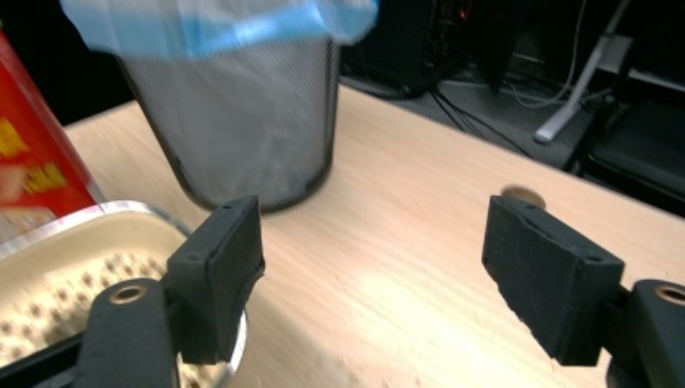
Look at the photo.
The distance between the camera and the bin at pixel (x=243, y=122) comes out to 12 in.
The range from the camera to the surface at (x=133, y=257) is 8 in.
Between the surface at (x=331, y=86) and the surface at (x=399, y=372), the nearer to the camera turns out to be the surface at (x=399, y=372).
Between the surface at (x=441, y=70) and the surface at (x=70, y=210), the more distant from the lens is the surface at (x=441, y=70).
